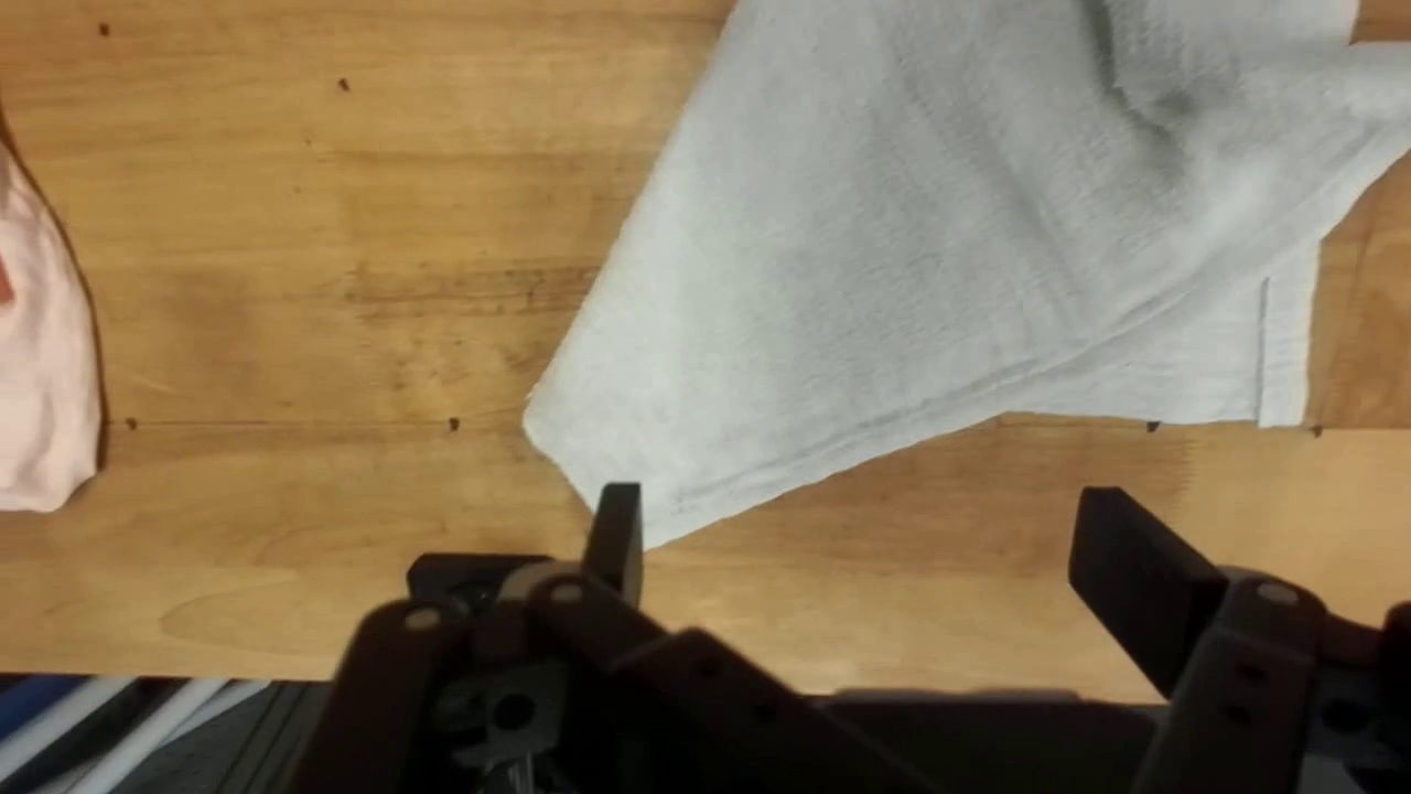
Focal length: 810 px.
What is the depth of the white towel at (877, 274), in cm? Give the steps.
Actual size ≈ 27.1 cm
Endpoints: (600, 274), (1316, 274)
Size in pixels = 1316 − 600 = 716 px
Depth = focal length × actual size ÷ size in pixels = 810 × 27.1 ÷ 716 = 30.7 cm
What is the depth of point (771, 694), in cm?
8.8
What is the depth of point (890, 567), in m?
0.373
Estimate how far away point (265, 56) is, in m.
0.307
